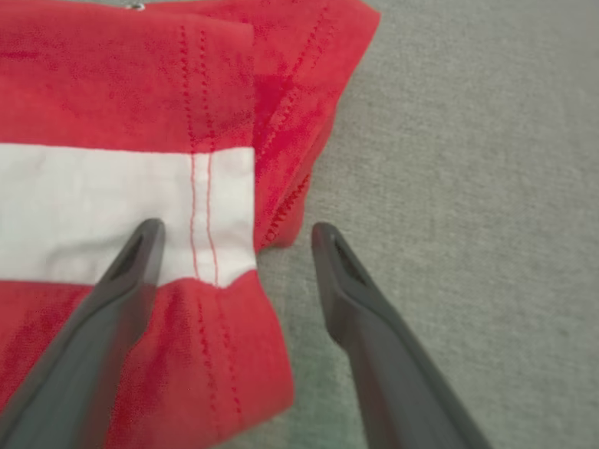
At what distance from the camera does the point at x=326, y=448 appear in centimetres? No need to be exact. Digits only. 10
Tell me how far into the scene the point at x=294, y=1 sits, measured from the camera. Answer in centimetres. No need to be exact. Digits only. 12
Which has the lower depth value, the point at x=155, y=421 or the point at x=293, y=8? point at x=155, y=421
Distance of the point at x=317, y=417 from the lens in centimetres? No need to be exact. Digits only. 10
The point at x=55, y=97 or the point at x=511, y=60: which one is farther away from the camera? point at x=511, y=60
